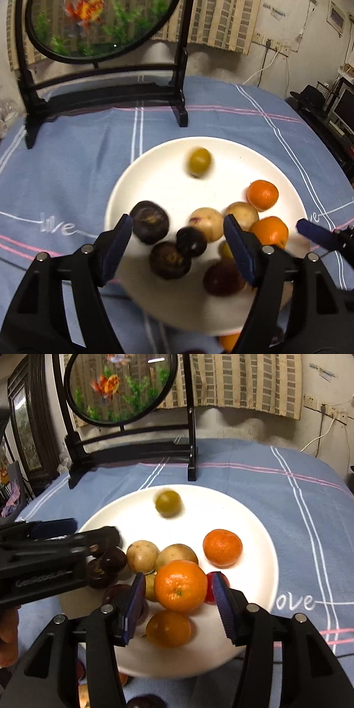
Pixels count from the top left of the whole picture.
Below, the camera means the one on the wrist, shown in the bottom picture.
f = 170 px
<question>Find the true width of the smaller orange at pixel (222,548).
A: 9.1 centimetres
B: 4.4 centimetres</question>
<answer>B</answer>
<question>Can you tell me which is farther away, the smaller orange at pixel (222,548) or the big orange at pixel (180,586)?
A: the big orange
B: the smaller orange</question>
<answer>B</answer>
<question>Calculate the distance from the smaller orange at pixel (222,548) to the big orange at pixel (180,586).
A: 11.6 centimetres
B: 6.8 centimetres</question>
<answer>B</answer>
